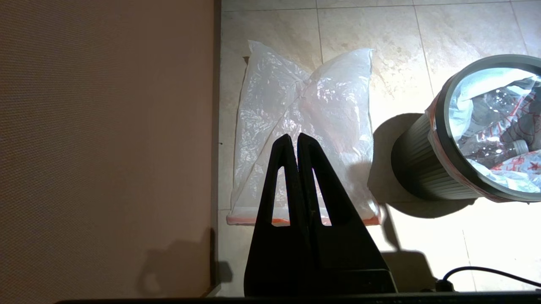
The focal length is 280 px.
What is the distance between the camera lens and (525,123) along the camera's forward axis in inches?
21.32

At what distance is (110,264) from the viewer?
275mm

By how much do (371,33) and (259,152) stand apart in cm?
56.2

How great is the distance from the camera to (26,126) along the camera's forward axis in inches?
7.69

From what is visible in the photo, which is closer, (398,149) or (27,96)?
(27,96)

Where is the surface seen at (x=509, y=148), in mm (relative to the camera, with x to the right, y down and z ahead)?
(458, -12, 529)

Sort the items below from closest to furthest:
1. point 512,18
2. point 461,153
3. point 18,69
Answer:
point 18,69 → point 461,153 → point 512,18

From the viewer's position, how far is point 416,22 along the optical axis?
913mm

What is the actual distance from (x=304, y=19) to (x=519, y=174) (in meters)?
0.734

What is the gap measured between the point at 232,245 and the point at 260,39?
2.101 ft

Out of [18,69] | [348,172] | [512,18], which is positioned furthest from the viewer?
[512,18]

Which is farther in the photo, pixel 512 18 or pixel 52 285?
pixel 512 18

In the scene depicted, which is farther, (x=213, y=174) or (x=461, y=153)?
(x=213, y=174)

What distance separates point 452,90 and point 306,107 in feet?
0.984

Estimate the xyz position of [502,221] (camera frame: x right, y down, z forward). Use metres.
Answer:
(0.593, 0.173, 0.703)

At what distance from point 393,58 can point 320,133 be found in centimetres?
42.3

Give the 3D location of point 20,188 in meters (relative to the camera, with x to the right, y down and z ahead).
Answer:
(-0.173, 0.023, 0.188)

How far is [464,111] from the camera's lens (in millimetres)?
496

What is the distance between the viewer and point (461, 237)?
69.2 cm

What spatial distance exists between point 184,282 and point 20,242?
32.2 centimetres

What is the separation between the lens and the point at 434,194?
0.643 meters

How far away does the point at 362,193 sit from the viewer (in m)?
0.605

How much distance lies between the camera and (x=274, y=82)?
0.745 m
